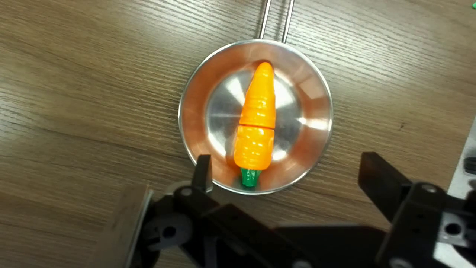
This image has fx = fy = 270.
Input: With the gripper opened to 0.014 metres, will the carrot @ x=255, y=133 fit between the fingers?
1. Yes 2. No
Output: 2
